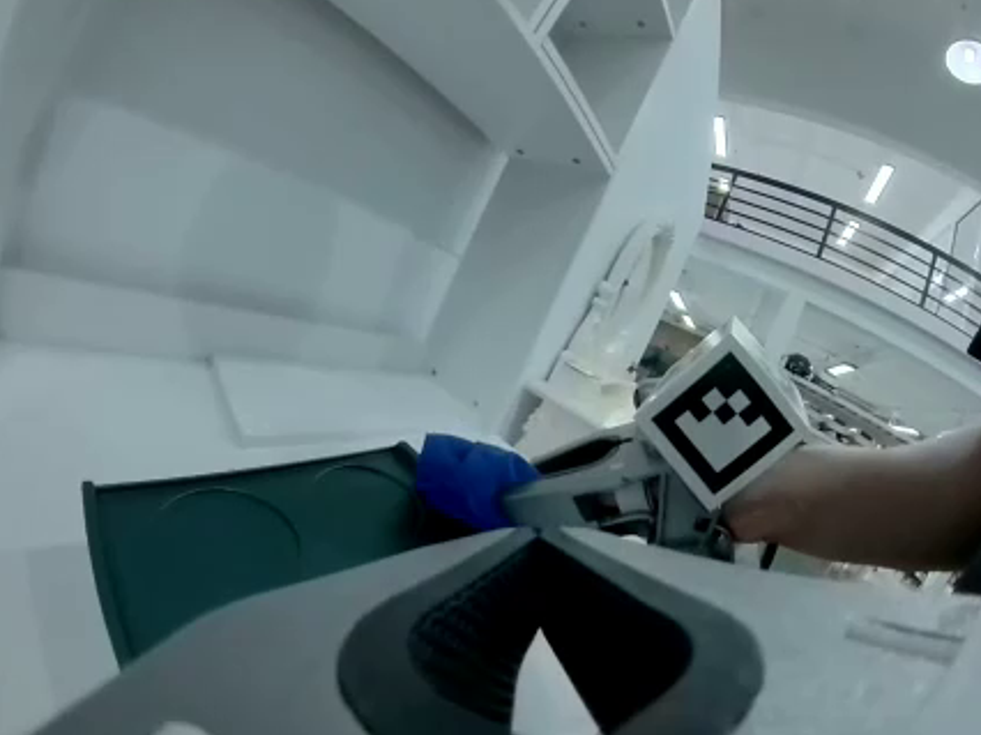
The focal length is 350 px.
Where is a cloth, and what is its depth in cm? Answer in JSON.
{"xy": [466, 478], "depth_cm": 23.0}
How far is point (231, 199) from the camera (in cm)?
34.5
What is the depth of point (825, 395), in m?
3.279
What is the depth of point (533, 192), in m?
0.622
